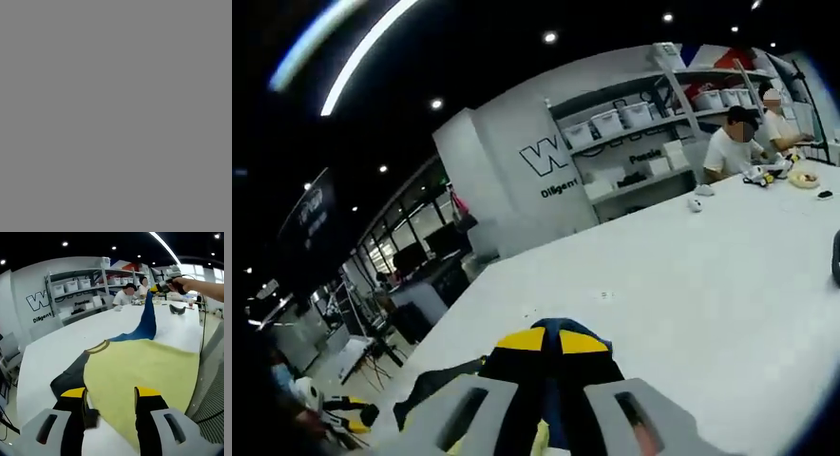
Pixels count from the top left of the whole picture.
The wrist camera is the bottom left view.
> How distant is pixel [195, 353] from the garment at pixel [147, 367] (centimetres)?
20.4cm
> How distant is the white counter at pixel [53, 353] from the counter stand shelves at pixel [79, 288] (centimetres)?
221.6cm
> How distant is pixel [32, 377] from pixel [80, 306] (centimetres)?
279.1cm
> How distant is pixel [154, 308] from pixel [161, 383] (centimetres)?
107.8cm
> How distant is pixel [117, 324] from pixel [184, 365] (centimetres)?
55.4cm
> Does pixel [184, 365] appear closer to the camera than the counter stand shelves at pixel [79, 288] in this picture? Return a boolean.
true
